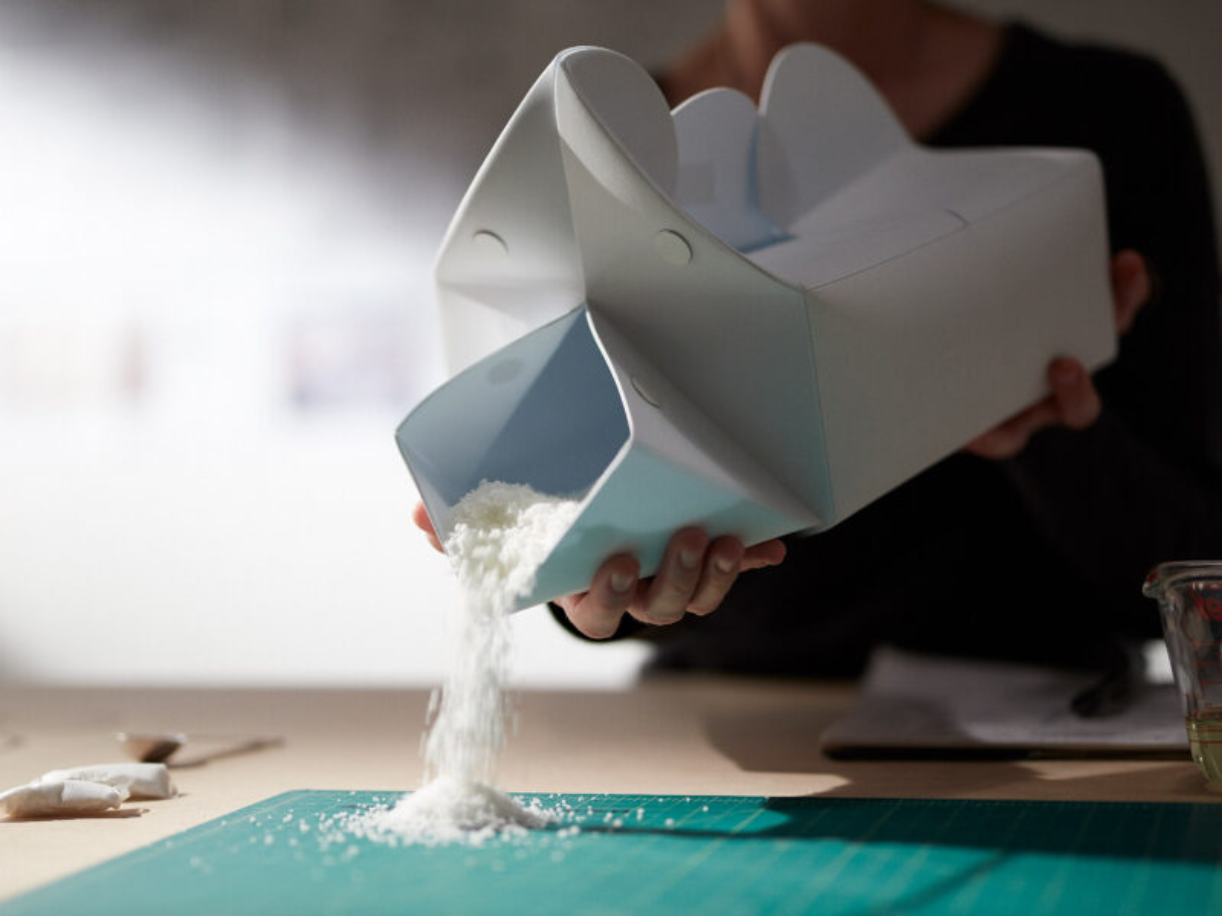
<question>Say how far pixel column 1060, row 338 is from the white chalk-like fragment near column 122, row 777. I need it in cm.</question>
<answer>60.1 centimeters</answer>
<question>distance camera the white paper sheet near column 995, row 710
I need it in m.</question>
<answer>1.293 meters</answer>
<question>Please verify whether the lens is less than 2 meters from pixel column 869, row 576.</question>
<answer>Yes</answer>
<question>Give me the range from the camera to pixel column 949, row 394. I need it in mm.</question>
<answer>1101 millimeters</answer>
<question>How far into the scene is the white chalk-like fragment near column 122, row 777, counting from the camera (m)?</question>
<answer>1.092 meters</answer>
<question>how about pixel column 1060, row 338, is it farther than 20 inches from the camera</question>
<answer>Yes</answer>
